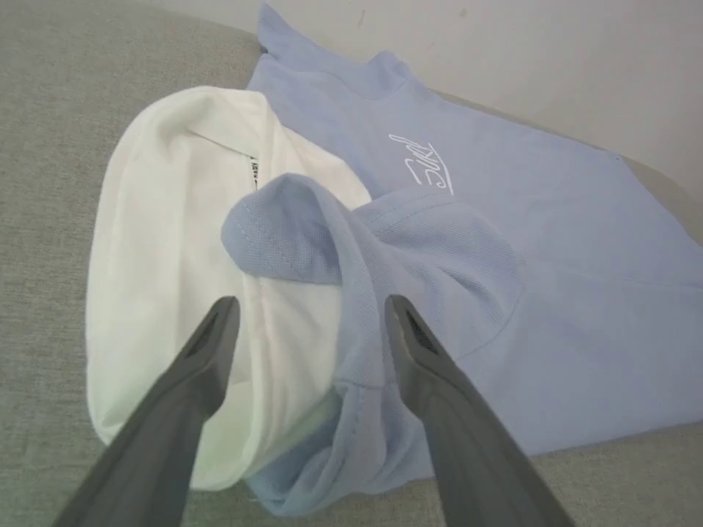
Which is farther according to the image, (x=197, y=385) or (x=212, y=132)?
(x=212, y=132)

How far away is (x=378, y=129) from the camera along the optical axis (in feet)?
0.884

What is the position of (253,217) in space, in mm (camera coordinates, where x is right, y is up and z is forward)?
(-37, 17, 133)

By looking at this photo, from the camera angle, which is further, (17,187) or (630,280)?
(630,280)

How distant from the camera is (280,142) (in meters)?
0.177

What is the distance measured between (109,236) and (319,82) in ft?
0.627

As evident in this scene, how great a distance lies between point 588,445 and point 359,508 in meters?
0.131

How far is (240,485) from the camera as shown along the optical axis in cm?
12.7

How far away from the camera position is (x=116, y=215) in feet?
0.447

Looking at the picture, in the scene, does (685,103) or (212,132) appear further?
(685,103)

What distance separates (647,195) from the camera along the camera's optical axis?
0.391m

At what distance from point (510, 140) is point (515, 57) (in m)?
0.275

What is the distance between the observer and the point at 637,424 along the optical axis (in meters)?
0.211

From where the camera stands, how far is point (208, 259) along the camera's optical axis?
143mm

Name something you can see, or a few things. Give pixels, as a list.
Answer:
- label (255,170)

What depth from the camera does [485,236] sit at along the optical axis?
195 mm

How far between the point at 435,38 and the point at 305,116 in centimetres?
35.8

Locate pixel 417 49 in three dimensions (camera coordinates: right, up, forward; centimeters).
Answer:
(9.2, 29.9, 50.0)
